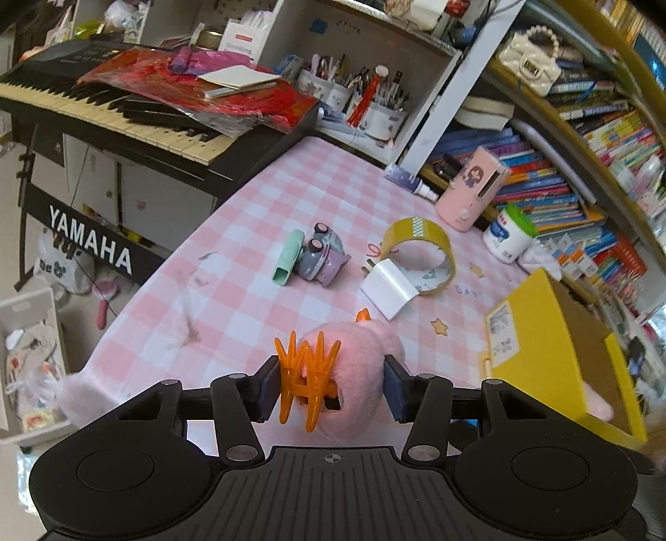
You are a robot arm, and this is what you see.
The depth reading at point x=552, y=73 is 38.0 cm.
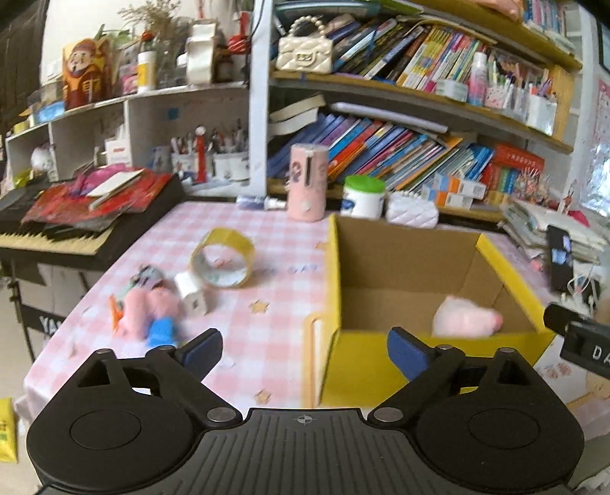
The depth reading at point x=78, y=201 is 52.6 cm.
